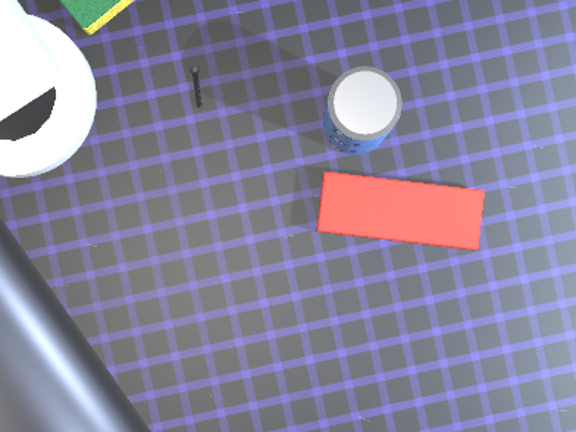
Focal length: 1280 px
Please tell me the depth of point (62, 115) as seen from the camera. I need it in cm. In camera coordinates, point (62, 115) has a depth of 102 cm.
Need depth of the block at (400, 210) from the camera. I need it in cm. Measured from the camera, the block at (400, 210) is 102 cm away.
The block at (400, 210) is how far from the can at (362, 109)? I need it in cm. The distance separating the can at (362, 109) and the block at (400, 210) is roughly 13 cm.
Give me the depth of the can at (362, 109). I need it in cm. The can at (362, 109) appears at a camera distance of 92 cm.
Tell me how far into the scene point (100, 80) sits, measured from the camera. I need it in cm. The distance from the camera to point (100, 80) is 105 cm.
Guess how far point (77, 81) is from the lens. I need it in cm. The camera is separated from point (77, 81) by 102 cm.
Point (347, 128) and point (77, 81): distance? I need it in cm. The real-world distance between point (347, 128) and point (77, 81) is approximately 23 cm.
